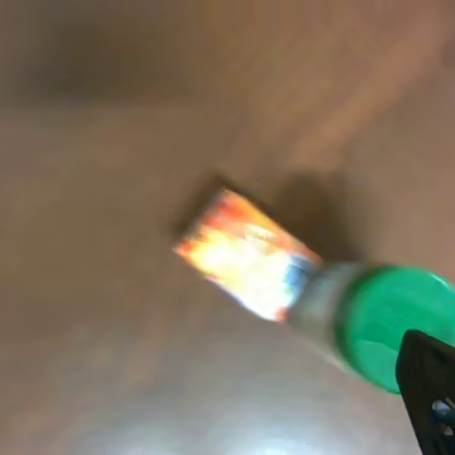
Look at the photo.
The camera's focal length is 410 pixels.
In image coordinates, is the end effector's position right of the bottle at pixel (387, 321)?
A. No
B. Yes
A
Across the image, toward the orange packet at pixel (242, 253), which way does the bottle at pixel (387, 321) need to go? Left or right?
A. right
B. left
B
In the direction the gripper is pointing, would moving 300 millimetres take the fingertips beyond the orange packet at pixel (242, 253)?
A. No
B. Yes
B
